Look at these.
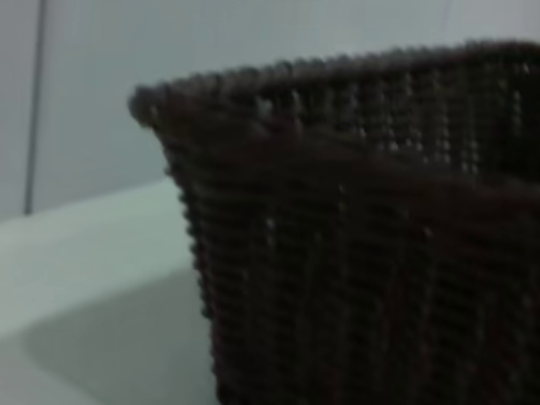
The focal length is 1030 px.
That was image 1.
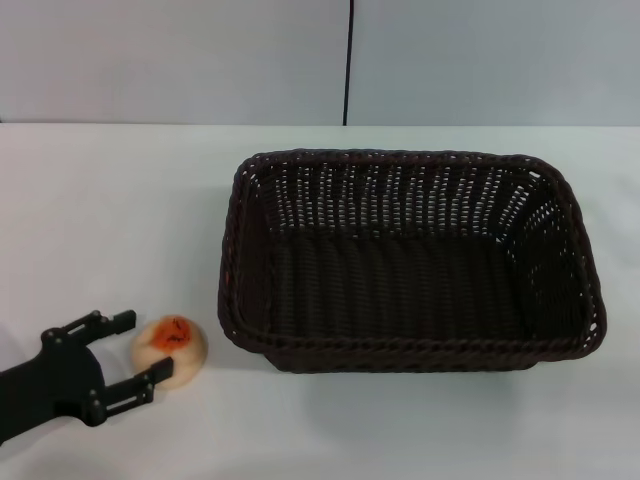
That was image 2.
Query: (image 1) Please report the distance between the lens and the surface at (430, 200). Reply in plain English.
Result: The camera is 301 millimetres from the surface at (430, 200).
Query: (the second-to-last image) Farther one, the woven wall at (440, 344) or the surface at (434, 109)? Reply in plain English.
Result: That's the surface at (434, 109).
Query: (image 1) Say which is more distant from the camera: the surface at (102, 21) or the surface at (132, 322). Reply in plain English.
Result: The surface at (102, 21).
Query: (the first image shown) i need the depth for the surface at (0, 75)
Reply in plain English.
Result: Looks like 500 millimetres.
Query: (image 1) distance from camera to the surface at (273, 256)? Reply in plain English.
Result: Somewhere near 348 millimetres.
